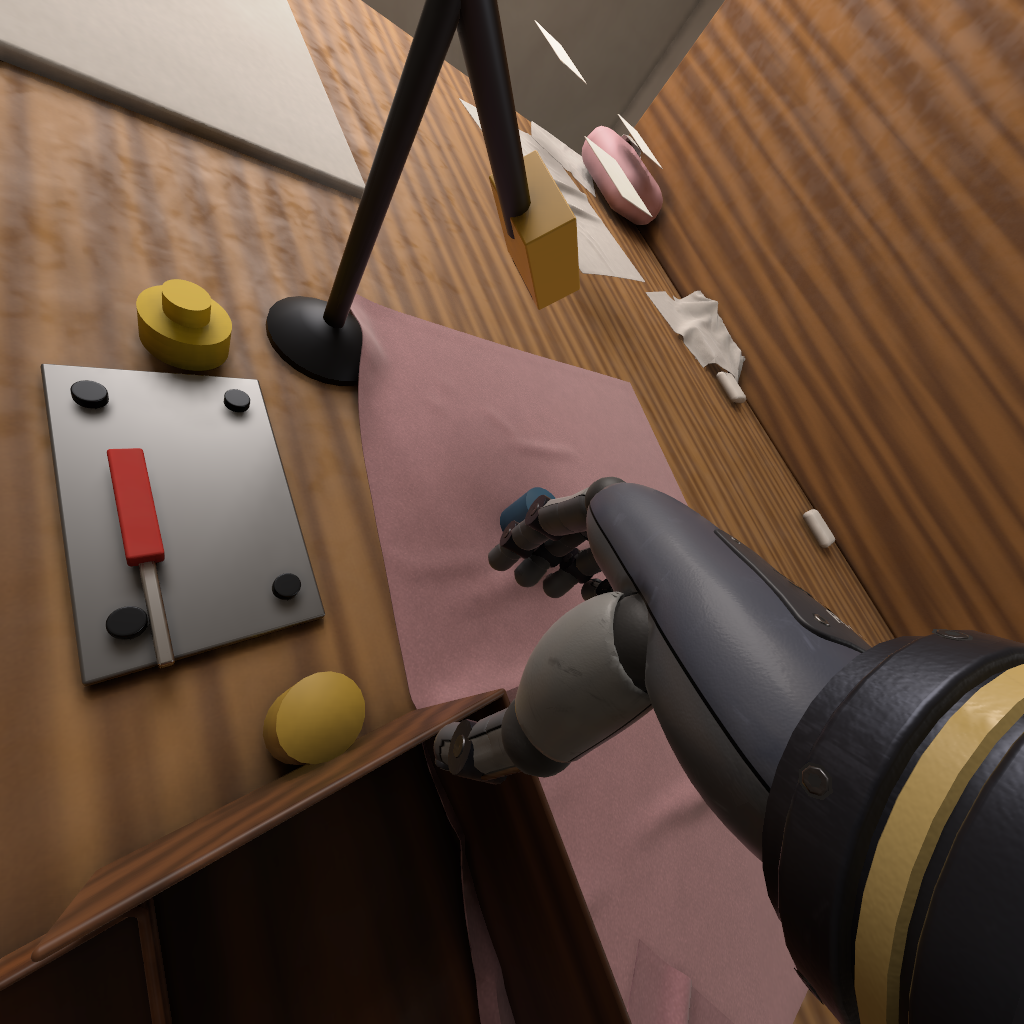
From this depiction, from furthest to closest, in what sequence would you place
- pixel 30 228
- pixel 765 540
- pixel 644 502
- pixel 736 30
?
pixel 736 30 > pixel 765 540 > pixel 30 228 > pixel 644 502

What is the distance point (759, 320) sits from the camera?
48.39 inches

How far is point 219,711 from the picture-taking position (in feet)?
0.855

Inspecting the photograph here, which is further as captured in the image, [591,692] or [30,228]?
[30,228]

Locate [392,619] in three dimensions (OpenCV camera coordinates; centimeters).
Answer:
(-10.1, 9.1, 35.0)

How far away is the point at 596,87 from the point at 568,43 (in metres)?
0.314

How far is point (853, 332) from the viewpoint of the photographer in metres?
1.080

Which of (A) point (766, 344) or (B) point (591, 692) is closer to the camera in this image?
(B) point (591, 692)

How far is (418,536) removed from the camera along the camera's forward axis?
1.308 feet

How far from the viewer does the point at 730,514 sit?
84.4cm

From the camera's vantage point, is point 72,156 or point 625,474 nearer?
point 72,156

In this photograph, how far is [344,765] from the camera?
0.202 meters

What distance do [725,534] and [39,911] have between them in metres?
0.340

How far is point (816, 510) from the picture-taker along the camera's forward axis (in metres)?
1.107

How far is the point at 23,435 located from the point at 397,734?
0.998 feet

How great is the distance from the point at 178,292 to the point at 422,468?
234 mm

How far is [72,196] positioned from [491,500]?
0.449m

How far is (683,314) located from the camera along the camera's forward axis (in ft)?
4.203

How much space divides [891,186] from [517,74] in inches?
85.61

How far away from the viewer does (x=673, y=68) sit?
238.1 cm

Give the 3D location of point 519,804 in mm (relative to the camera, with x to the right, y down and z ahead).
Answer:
(4, 165, 235)

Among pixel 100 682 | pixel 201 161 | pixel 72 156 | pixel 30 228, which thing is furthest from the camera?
pixel 201 161

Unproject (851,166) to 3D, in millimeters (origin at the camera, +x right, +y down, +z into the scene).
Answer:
(852, -867, 1042)
